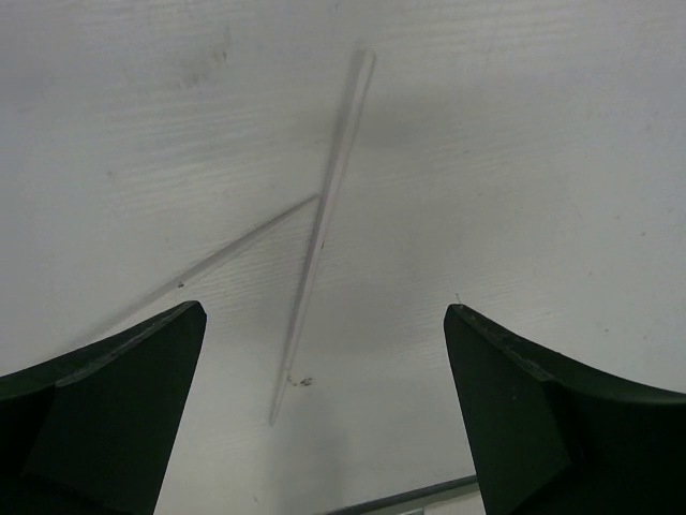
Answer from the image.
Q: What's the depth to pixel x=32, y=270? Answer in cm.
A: 21.2 centimeters.
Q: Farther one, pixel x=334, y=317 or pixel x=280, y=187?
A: Pixel x=334, y=317.
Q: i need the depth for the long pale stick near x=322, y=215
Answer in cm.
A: 22.3 centimeters.
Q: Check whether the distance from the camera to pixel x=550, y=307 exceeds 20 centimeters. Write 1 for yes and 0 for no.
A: 1
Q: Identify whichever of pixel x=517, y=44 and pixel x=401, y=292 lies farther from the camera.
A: Pixel x=401, y=292.
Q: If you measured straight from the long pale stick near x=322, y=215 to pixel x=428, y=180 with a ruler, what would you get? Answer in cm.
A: 6.0 centimeters.
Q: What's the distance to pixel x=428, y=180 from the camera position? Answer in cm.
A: 22.4 centimeters.
